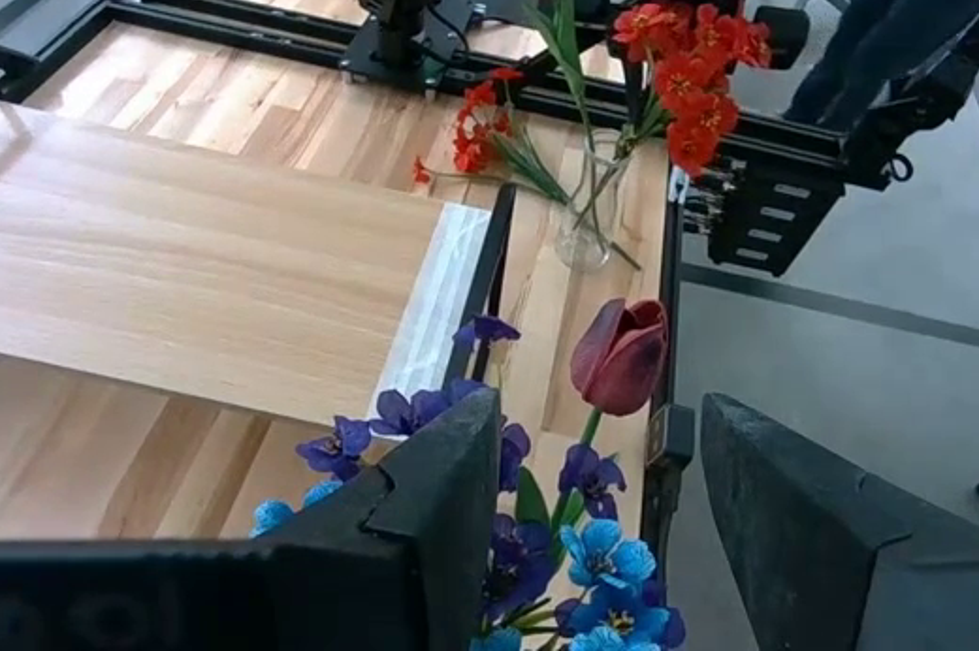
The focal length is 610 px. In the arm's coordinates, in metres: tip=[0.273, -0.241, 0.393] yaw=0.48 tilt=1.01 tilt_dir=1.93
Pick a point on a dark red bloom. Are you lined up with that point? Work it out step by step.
Dark red bloom: at (618, 358)
Spot straight below the gripper: (511, 599)
Offset right in the image ≈ 0.030 m
Offset up in the image ≈ 0.073 m
Image right, in the arm's axes = (cos(yaw), sin(yaw)) = (cos(0.48), sin(0.48)) = (0.887, 0.462)
Image up, in the arm's axes = (-sin(yaw), cos(yaw)) = (-0.462, 0.887)
Move = offset right × image right + offset up × image up = 0.030 × (0.887, 0.462) + 0.073 × (-0.462, 0.887) = (-0.007, 0.079) m
Goal = tip + move = (0.273, -0.241) + (-0.007, 0.079) = (0.266, -0.162) m
Length of the move = √((-0.007)² + 0.079²) = 0.079 m
Lined up (within 0.02 m)? 0.079 ≥ 0.02, so no
